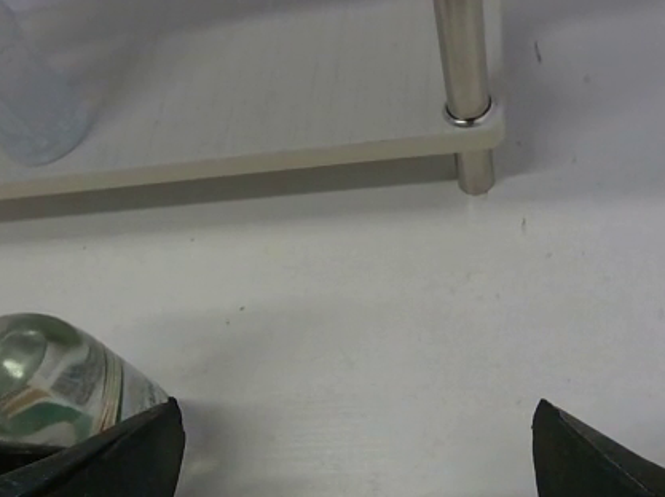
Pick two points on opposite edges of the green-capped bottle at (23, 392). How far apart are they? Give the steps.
Real size ~ 5.6 cm
Endpoints: (12, 440), (42, 316)
Apparent size = sqrt((42 - 12)**2 + (440 - 316)**2) = 128 px
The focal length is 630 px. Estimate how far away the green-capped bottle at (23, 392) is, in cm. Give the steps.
Distance from the camera = focal length * real size / apparent size = 630 * 5.6 / 128 = 27.6 cm
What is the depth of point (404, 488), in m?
0.34
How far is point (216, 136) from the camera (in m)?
0.41
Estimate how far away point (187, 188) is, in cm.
48.2
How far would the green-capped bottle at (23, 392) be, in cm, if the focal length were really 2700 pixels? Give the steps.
Distance from the camera = focal length * real size / apparent size = 2700 * 5.6 / 128 = 118.1 cm
